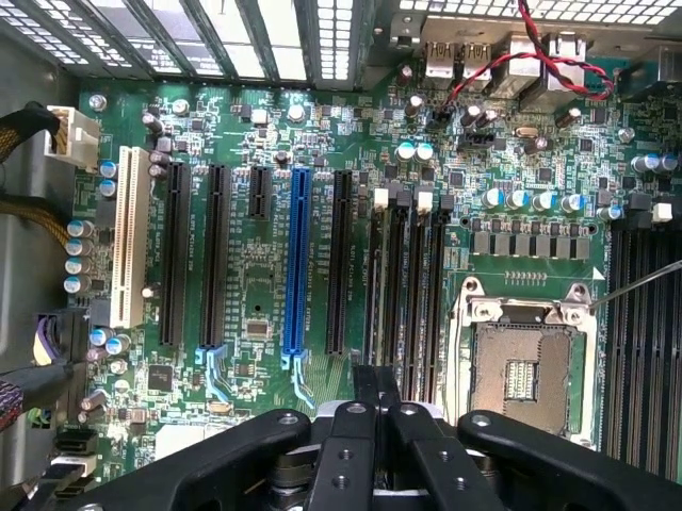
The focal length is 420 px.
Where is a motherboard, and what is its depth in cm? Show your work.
Location: (285, 238)
Endpoints: (67, 281), (607, 274)
Size in the image = √((607 - 67)² + (281 - 274)²) = 540 px
Real size ≈ 27.0 cm
Distance = focal length · real size / size in the image = 420 · 27.0 / 540 = 21.0 cm
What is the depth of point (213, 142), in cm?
21.2
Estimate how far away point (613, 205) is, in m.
0.209
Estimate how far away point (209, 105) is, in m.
0.212
